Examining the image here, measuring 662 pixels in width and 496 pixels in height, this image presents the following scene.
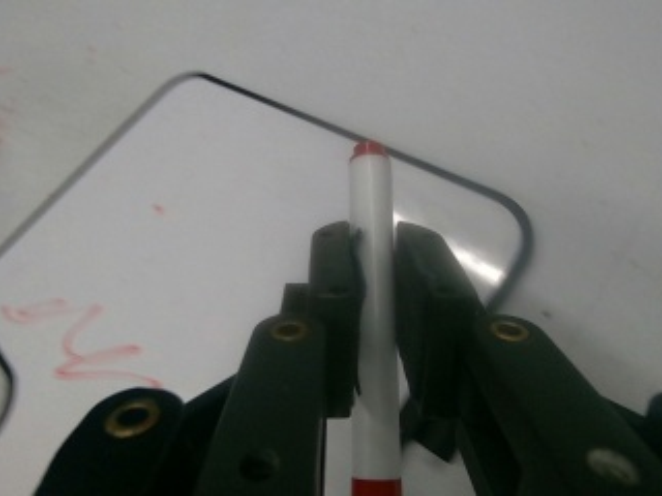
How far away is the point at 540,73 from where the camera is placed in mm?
177

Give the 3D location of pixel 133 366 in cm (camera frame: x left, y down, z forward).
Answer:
(7.2, 4.3, 16.3)

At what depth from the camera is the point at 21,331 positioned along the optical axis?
0.620ft

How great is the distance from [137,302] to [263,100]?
0.109 meters

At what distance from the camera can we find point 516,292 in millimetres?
139

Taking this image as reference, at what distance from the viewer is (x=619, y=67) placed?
168 millimetres

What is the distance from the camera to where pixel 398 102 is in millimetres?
193

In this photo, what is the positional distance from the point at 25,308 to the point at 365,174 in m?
0.175

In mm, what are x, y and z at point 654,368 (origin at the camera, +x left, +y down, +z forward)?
(-86, 32, 118)

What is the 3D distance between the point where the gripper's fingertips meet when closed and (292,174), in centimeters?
8.7

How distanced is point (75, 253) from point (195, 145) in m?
0.073

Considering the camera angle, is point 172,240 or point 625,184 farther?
point 172,240

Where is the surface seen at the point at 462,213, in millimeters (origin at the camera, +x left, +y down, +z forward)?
(-45, -12, 155)

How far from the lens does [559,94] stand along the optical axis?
0.170 meters

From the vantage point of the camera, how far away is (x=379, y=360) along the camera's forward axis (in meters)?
0.088

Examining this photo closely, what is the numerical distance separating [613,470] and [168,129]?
22.8cm

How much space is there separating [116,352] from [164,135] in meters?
0.111

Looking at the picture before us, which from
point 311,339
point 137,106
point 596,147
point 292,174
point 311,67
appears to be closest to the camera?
point 311,339

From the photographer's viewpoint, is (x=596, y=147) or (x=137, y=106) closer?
(x=596, y=147)

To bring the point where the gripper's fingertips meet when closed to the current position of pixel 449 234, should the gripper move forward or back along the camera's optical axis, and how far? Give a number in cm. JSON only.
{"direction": "forward", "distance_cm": 4.0}

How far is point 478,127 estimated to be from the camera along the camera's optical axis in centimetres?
17.4

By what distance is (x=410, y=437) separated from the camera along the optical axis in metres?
0.123

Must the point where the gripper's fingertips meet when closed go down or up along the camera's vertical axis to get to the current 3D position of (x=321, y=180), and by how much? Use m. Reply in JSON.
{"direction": "up", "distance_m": 0.033}

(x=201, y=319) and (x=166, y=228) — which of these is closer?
(x=201, y=319)

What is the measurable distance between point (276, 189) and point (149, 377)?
0.281ft

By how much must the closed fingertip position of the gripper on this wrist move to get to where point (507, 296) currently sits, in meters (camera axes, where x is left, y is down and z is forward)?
(-0.045, 0.009, 0.026)

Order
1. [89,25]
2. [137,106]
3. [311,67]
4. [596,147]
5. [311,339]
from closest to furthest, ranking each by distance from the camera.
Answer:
1. [311,339]
2. [596,147]
3. [311,67]
4. [137,106]
5. [89,25]
